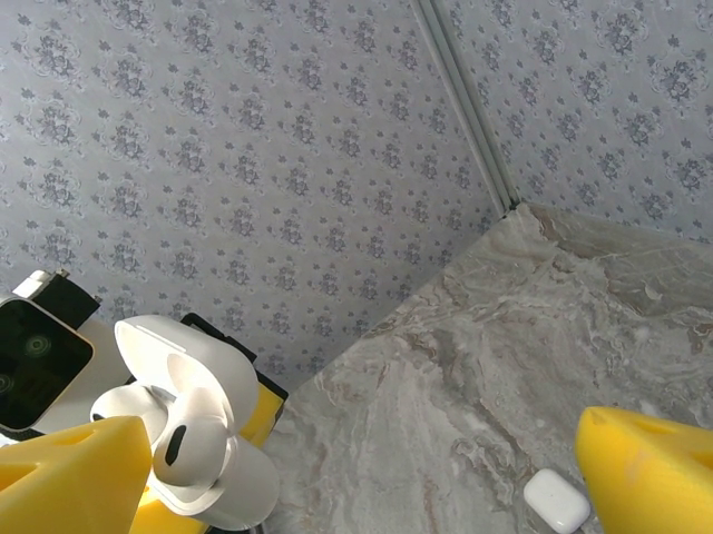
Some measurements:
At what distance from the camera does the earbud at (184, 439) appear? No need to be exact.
I'd estimate 4 inches.

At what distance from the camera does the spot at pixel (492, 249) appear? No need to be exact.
I'd estimate 32 inches.

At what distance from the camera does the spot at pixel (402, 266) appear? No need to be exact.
I'd estimate 35 inches.

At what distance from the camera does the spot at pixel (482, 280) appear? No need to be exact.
I'd estimate 30 inches.

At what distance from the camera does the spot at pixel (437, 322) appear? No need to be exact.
I'd estimate 29 inches.

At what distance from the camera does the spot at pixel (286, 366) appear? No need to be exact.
I'd estimate 33 inches.

